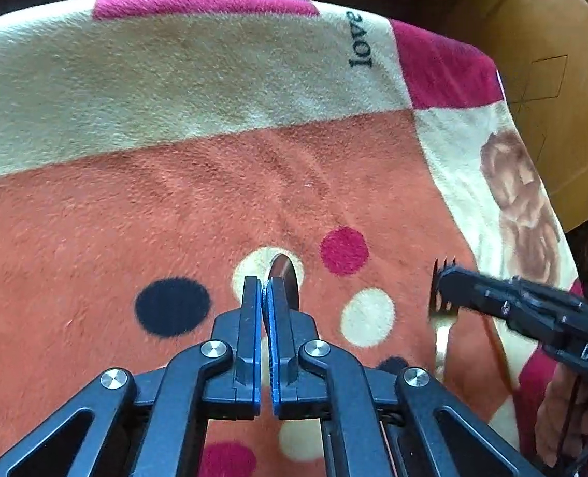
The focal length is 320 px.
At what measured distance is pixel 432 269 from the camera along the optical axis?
0.689 feet

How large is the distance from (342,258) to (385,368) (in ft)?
0.229

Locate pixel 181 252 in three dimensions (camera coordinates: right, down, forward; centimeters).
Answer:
(-5.5, 0.8, 15.0)

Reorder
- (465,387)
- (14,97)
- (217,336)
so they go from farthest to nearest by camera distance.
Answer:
1. (465,387)
2. (14,97)
3. (217,336)

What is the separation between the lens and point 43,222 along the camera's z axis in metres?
0.124

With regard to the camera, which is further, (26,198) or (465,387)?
(465,387)

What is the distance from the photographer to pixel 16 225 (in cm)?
11.7

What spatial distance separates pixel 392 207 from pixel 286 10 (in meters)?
0.161

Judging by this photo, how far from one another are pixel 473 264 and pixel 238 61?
0.229 meters

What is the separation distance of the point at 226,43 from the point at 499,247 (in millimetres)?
278

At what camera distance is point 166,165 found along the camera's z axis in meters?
0.162

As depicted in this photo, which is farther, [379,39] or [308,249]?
[379,39]

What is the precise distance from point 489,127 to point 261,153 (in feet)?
1.003

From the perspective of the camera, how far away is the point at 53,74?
123mm

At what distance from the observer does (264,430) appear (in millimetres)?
132

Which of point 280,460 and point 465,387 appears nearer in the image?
point 280,460

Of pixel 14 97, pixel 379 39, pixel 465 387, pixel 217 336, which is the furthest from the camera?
pixel 379 39

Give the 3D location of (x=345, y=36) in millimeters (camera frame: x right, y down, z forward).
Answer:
(44, -157, 213)

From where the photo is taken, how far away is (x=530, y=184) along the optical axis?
1.052 ft

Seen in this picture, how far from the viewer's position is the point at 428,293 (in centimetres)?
20.0

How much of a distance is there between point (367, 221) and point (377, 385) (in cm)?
13.9

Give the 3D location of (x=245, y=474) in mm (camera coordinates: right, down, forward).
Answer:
(-19, 113, 120)

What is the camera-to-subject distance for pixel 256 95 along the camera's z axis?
0.188 meters
